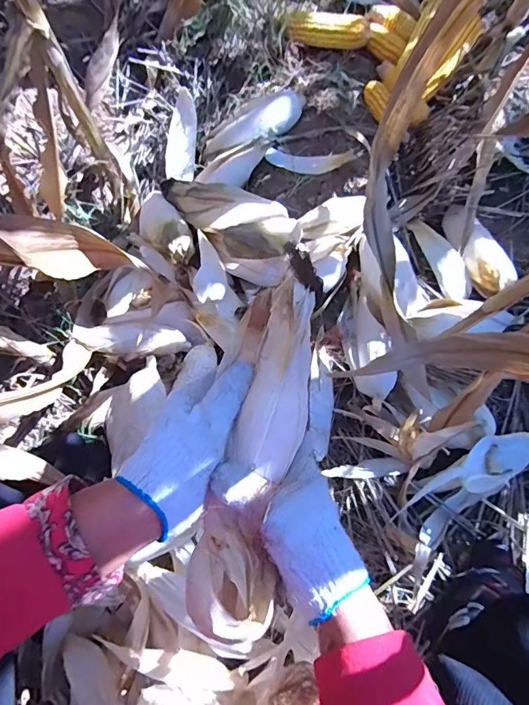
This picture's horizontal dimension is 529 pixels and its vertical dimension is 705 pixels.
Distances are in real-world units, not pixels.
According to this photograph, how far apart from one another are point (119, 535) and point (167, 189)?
0.624m

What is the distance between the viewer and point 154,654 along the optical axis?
1.805 ft

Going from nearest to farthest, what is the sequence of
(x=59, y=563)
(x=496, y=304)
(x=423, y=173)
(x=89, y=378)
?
(x=59, y=563) → (x=496, y=304) → (x=89, y=378) → (x=423, y=173)

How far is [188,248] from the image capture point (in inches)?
27.16

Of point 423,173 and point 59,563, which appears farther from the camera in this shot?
point 423,173

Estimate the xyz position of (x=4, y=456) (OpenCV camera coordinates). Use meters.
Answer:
(-0.258, 0.103, 0.425)

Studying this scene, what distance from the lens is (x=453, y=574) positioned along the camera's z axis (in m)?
0.677

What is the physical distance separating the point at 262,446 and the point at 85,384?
0.524 m

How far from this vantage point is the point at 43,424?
73.2cm

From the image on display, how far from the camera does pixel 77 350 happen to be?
669mm

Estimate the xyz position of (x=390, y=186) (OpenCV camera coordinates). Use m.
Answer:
(0.230, -0.303, 0.780)

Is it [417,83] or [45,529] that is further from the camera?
[417,83]

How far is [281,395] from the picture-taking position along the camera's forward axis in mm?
307

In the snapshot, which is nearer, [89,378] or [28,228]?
[28,228]

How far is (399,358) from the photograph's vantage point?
0.528 meters

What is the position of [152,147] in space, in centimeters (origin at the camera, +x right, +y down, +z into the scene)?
(-23.0, -42.0, 87.4)

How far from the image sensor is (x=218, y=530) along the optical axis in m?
0.315

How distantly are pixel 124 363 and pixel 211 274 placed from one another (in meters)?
0.197

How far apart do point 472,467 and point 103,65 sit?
0.818 meters

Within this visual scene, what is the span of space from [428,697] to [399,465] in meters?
0.453

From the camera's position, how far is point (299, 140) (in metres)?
0.812

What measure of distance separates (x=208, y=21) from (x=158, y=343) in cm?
71.9

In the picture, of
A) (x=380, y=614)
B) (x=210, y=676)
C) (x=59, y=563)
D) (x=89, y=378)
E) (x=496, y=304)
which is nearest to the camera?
(x=59, y=563)
